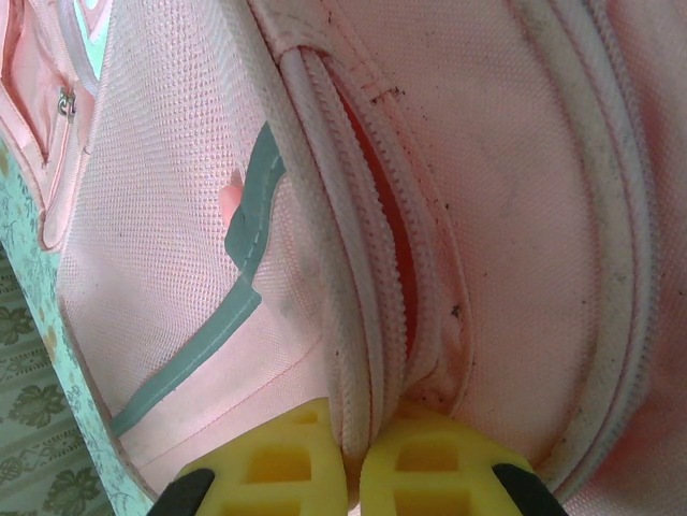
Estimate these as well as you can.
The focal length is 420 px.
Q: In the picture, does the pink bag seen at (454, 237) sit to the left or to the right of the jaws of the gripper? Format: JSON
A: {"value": "right"}
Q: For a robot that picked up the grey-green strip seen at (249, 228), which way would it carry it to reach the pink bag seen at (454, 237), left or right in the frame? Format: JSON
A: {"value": "right"}
